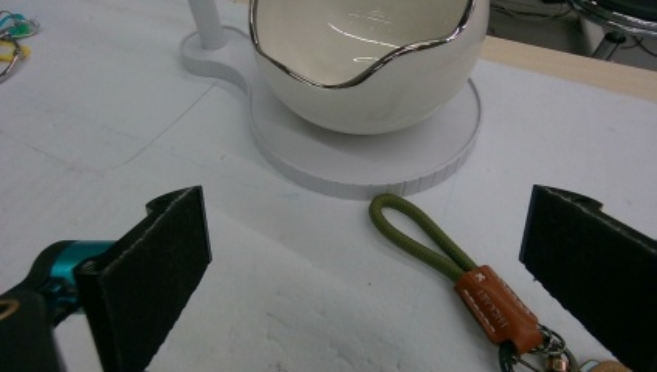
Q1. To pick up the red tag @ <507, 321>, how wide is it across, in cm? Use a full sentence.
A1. The span of the red tag @ <507, 321> from edge to edge is 2.2 centimeters.

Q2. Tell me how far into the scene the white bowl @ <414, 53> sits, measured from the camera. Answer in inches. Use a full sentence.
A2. The white bowl @ <414, 53> sits 5.8 inches from the camera.

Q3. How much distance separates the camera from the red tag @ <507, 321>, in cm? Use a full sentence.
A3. Measured from the camera, the red tag @ <507, 321> is 14.9 centimeters away.

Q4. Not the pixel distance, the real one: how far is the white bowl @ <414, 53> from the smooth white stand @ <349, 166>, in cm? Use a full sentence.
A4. Taking depth into account, the white bowl @ <414, 53> and the smooth white stand @ <349, 166> are 7.8 centimeters apart.

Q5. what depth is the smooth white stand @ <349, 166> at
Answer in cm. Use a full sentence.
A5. The smooth white stand @ <349, 166> appears at a camera distance of 20.5 centimeters.

